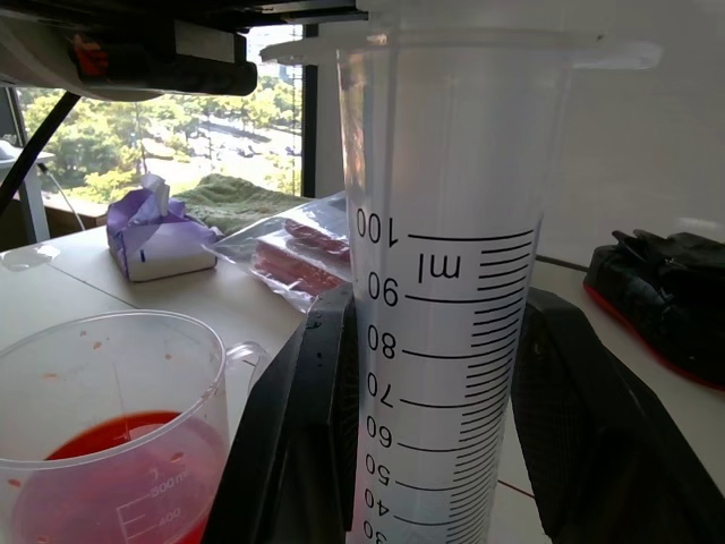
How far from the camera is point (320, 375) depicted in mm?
65

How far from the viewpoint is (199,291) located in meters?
0.465

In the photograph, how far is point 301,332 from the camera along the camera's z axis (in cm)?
7.6

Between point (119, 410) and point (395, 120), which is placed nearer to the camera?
point (395, 120)

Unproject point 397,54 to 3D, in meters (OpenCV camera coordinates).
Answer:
(0.005, -0.030, 0.060)

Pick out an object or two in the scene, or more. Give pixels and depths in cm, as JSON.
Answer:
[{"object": "syringe", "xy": [448, 285], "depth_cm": 6.9}]

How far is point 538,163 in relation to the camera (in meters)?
0.066

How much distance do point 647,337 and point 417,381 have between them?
0.389m

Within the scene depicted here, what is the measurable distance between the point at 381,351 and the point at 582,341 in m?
0.033

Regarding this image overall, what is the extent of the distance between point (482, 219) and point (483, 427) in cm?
4.1

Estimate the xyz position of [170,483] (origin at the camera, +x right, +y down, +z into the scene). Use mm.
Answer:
(-68, 76, 162)

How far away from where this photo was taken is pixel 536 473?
0.073 metres

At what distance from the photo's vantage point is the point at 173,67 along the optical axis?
104 mm

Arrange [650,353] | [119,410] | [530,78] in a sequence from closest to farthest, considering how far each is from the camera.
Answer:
1. [530,78]
2. [119,410]
3. [650,353]

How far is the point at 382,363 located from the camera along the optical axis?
80mm

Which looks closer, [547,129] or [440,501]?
[547,129]

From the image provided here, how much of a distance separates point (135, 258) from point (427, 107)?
397 millimetres

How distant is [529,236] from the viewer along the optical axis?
70 millimetres
